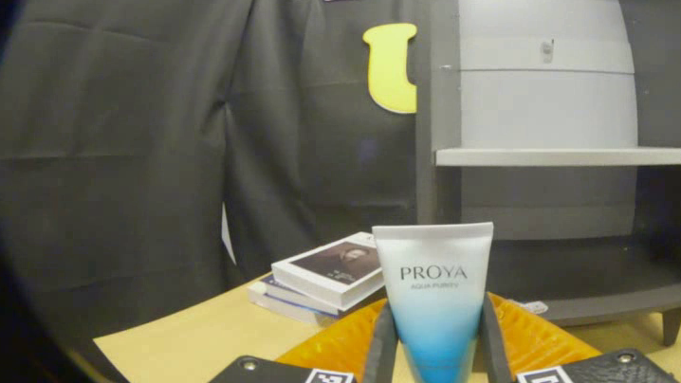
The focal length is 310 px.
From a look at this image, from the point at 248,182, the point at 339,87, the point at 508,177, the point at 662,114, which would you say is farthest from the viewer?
the point at 248,182

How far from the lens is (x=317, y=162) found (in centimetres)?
99.3

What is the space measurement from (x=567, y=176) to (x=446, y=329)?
0.510 m

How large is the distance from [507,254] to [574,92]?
0.382m

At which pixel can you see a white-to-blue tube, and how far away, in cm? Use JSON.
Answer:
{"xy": [433, 299], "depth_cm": 12.0}

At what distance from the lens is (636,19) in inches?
10.42

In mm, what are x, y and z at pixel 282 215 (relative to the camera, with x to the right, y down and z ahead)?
(-220, 104, 1114)

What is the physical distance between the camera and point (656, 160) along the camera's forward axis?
0.174m

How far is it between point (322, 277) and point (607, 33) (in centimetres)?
79.3

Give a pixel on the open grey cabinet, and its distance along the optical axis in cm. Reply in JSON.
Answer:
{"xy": [570, 91], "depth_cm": 42.4}

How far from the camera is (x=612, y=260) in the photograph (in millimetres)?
334

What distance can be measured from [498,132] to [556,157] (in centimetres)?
31.9

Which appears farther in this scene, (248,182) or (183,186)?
(248,182)

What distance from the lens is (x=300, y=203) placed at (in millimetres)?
1074

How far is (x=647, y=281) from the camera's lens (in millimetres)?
240

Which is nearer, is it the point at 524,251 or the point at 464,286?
the point at 464,286

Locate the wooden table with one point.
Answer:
(191, 355)

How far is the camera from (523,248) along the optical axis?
18.51 inches

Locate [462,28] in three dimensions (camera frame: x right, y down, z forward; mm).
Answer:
(235, -386, 507)

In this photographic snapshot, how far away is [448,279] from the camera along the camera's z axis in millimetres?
118
